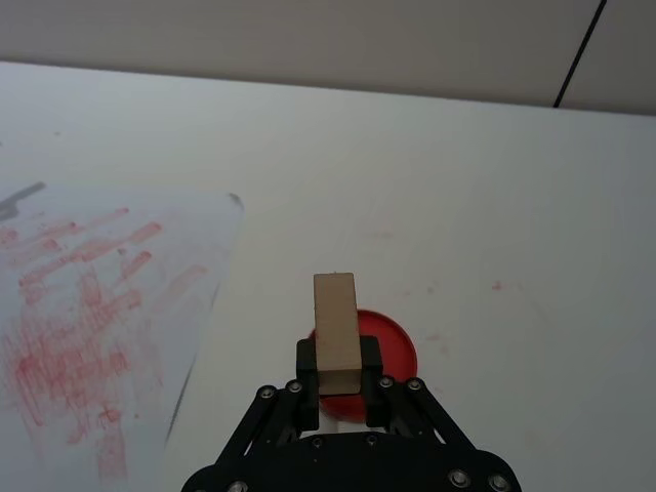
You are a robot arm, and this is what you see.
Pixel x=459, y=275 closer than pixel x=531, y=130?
Yes.
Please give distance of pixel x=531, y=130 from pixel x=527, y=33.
7.8cm.
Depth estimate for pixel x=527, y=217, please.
29.3cm.
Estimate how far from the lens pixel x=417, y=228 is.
29.3cm.
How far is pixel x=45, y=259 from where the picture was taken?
29.2cm.
